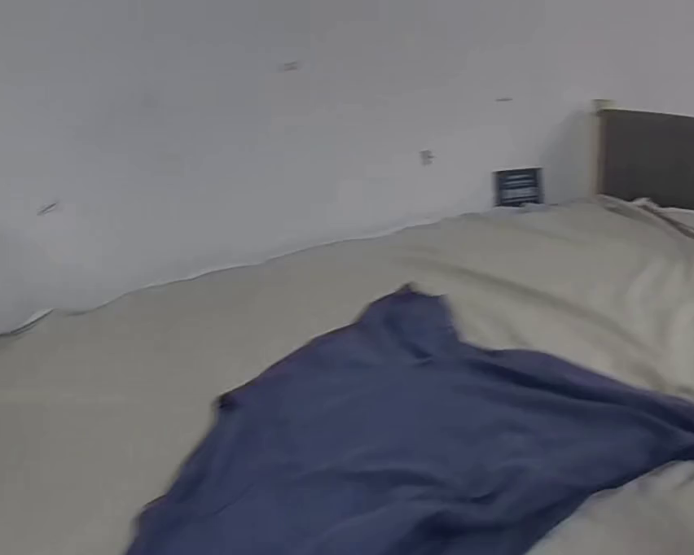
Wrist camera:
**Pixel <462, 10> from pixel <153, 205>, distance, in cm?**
Roughly 98.8 centimetres.

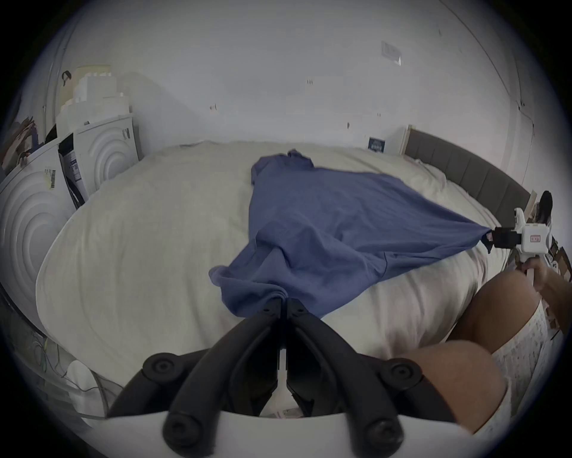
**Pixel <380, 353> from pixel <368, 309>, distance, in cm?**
Roughly 6.4 centimetres.

